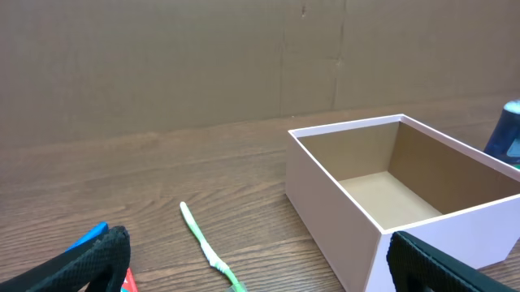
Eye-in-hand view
Question: Whether the green toothbrush at (206, 248) is to the gripper's right. Write 1 for yes and 0 for no.
Answer: 0

Question: Could you estimate how far the green toothbrush at (206, 248) is from the camera? Tell me briefly.
Answer: 0.294 meters.

